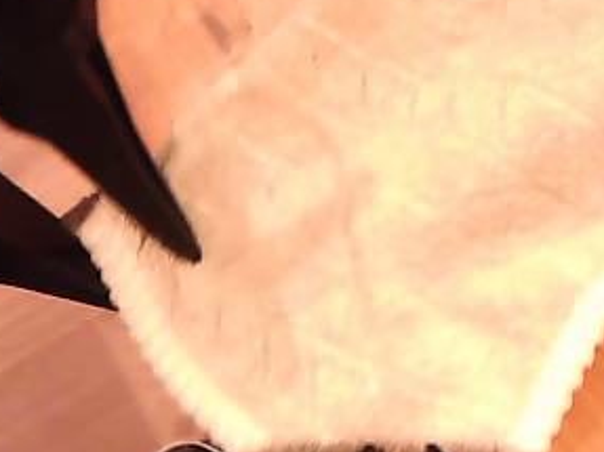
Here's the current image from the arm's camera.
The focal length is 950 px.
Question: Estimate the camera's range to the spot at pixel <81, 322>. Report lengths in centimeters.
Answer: 121.6

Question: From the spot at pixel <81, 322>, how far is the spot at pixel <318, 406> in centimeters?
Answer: 100.9

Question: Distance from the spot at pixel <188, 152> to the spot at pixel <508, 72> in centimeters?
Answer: 10.0

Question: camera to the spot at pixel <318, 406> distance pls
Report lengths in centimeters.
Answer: 24.9

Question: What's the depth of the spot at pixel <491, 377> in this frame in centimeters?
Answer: 24.1

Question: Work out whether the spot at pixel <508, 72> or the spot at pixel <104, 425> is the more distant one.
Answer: spot at pixel <104, 425>

